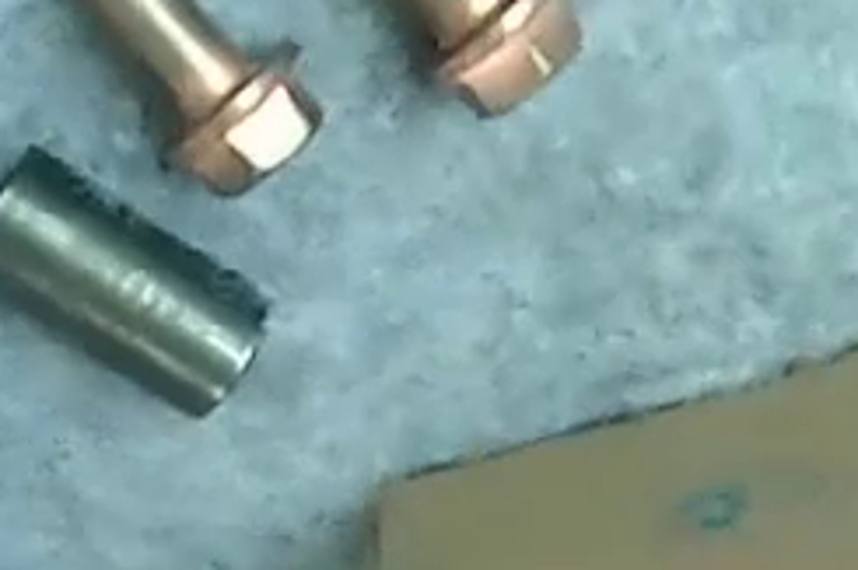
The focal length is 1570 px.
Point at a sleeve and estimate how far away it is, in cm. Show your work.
Pixel: (117, 285)
Opposite edges: (81, 342), (157, 224)
Apparent size = √((157 - 81)² + (342 - 224)²) = 140 px
True size ≈ 1.6 cm
Distance from the camera = focal length · true size / apparent size = 1570 · 1.6 / 140 = 17.9 cm
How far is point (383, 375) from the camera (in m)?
0.194
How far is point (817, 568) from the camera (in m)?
0.153
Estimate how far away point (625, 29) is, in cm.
17.4
